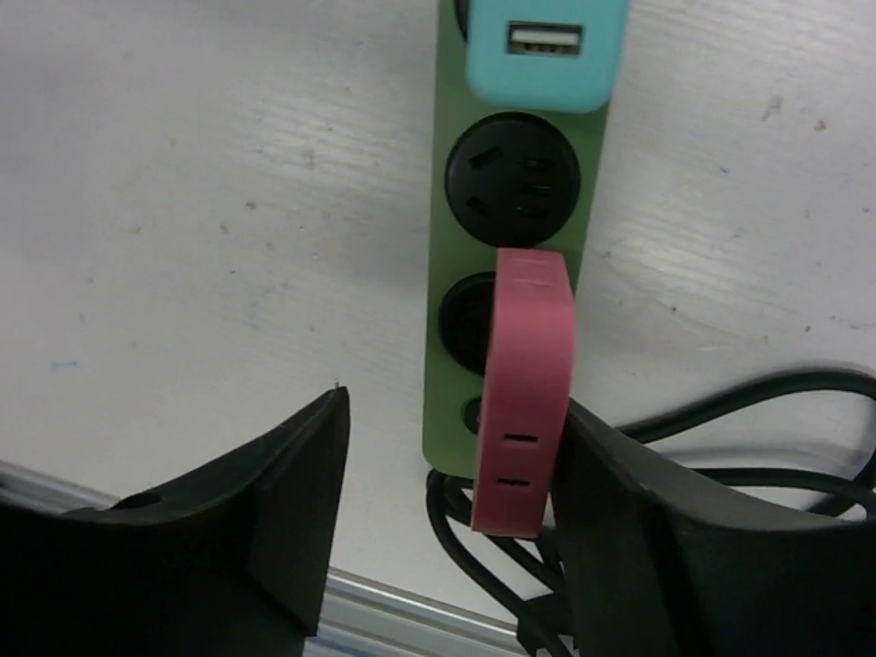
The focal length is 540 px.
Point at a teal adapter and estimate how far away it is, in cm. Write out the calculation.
Location: (542, 55)
Endpoints: (468, 56), (619, 56)
Span in the image = 619 - 468 = 151 px
Physical span ≈ 2.6 cm
Depth = focal length × physical span / span in the image = 540 × 2.6 / 151 = 9.3 cm
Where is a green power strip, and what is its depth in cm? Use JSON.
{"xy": [457, 256], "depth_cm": 16.0}
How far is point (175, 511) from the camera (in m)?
0.07
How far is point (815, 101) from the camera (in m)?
0.15
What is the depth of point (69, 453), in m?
0.28
